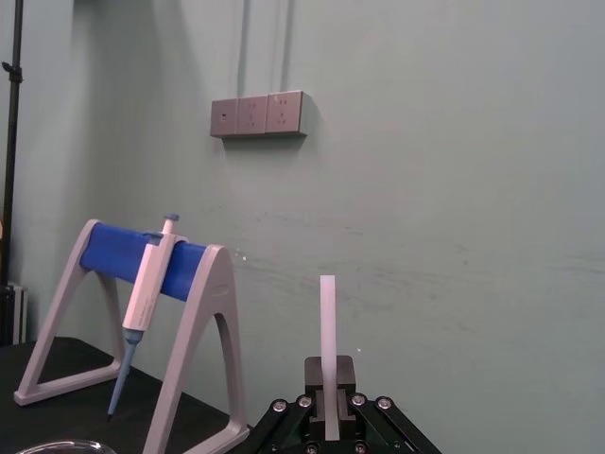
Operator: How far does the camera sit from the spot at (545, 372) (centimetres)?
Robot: The spot at (545, 372) sits about 57.6 cm away.
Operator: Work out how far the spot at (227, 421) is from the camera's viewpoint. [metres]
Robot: The camera is 0.557 m from the spot at (227, 421).
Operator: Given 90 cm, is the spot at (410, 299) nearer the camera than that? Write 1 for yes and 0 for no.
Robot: 1
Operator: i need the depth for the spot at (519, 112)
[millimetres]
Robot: Roughly 599 mm.
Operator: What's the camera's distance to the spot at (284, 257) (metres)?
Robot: It's about 0.848 m away.
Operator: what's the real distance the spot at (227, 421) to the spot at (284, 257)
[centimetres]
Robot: 37.5 cm
